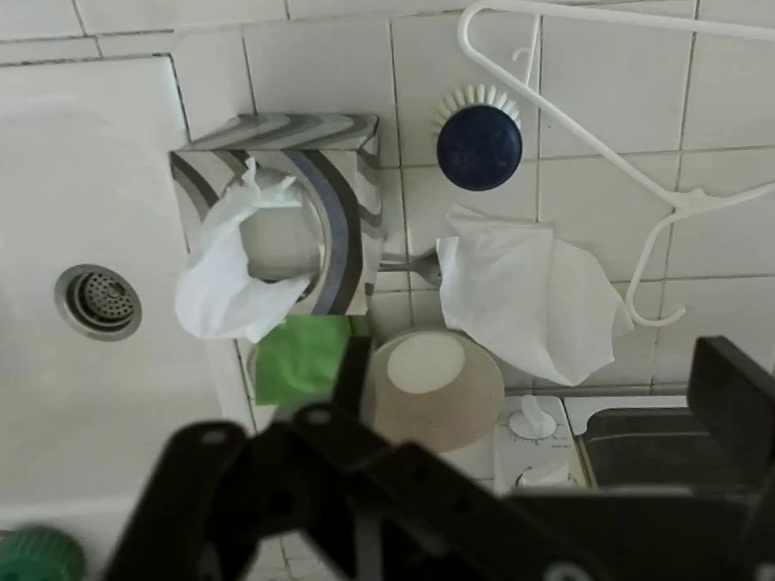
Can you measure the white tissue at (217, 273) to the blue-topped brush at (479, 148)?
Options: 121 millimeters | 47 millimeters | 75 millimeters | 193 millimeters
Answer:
193 millimeters
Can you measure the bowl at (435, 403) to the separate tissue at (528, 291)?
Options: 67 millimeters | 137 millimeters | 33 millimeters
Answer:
137 millimeters
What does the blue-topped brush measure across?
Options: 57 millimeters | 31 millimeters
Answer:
57 millimeters
